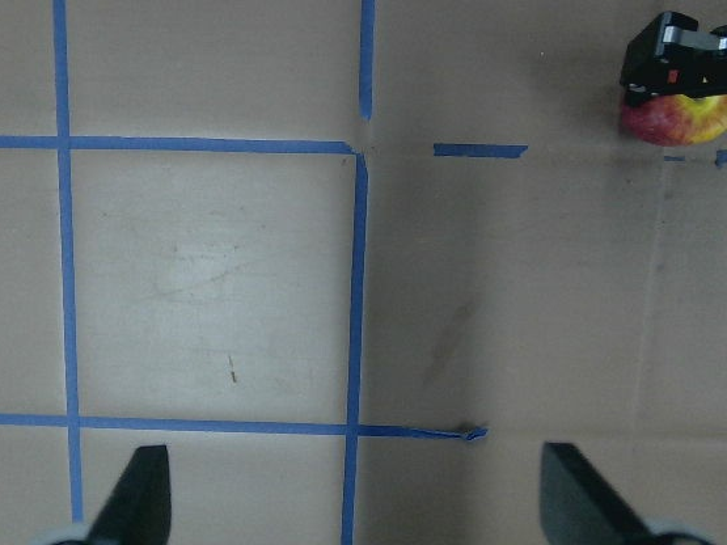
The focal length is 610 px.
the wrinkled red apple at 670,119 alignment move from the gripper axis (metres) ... right 0.237 / up 0.108
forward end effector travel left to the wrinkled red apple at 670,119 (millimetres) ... 271
